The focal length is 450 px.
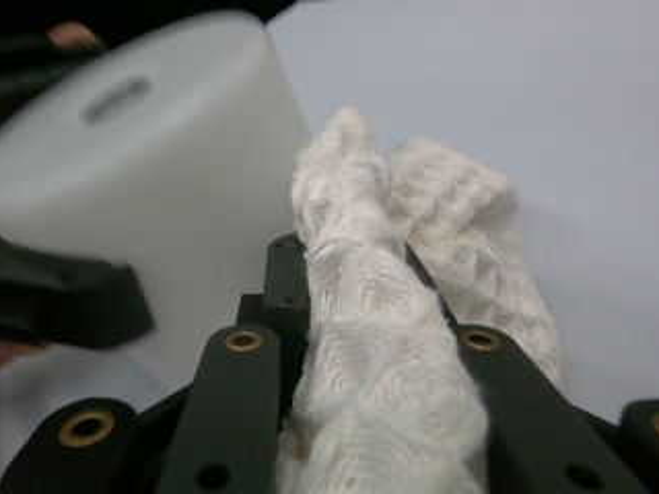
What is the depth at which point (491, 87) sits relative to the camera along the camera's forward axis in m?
0.275

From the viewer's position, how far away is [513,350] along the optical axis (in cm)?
7.5

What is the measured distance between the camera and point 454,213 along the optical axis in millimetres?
134

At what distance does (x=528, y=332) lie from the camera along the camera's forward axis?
0.421 feet

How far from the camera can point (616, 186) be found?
0.192 meters

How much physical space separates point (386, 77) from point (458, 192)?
0.726ft

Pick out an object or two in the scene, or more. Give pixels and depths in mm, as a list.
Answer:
- tub (161,194): 104 mm
- cloth (379,348): 67 mm

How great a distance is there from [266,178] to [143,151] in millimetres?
28

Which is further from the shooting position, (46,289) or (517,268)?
(517,268)

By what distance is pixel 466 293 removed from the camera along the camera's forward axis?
12.2cm

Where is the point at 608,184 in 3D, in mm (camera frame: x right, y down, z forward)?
(116, -26, 194)

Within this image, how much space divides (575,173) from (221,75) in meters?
0.167

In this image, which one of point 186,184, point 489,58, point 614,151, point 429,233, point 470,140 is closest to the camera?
point 186,184

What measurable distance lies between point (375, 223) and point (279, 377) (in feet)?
0.117

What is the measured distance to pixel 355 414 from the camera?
0.060m

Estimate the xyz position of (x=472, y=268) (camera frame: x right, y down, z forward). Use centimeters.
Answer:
(3.8, 0.6, 12.2)

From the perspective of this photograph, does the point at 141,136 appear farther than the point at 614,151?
No

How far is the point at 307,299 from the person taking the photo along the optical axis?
83 mm
